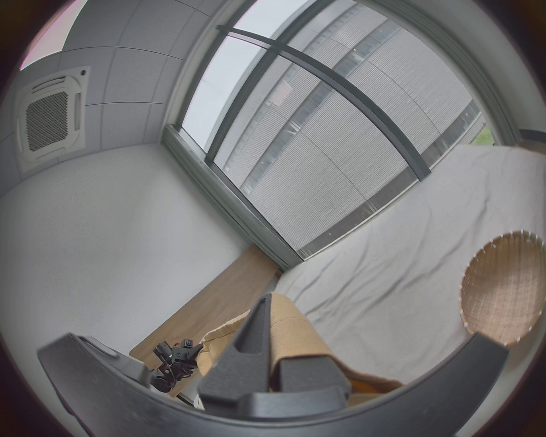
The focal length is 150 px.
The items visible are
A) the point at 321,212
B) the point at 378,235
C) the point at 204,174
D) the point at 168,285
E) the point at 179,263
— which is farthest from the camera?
the point at 204,174

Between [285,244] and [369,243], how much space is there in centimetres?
87.1

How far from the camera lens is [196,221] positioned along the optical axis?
141.9cm

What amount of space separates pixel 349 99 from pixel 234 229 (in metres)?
1.65

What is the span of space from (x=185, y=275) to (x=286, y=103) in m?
1.70

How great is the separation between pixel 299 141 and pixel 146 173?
1.71 metres

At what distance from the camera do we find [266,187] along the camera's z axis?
1.50 metres

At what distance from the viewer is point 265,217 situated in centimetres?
164.9

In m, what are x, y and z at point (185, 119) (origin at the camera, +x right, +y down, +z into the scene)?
(-1.257, -1.440, 1.694)

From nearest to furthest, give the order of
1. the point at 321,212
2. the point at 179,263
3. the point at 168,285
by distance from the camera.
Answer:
the point at 168,285
the point at 179,263
the point at 321,212

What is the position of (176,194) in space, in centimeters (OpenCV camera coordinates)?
(-105.9, -27.0, 145.0)

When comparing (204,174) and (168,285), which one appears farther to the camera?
(204,174)

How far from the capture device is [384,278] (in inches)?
19.80

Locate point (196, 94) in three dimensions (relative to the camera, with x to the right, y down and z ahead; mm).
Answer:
(-996, -1648, 1449)

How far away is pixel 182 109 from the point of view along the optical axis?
5.207 ft

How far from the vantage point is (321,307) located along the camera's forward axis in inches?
26.56

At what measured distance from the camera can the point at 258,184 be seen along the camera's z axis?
154.0cm

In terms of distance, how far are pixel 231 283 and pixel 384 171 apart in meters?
1.57

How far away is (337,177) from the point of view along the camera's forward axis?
1.15 metres

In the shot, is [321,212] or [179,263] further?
[321,212]

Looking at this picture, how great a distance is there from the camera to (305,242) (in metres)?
1.51

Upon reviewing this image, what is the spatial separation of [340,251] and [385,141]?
0.93m
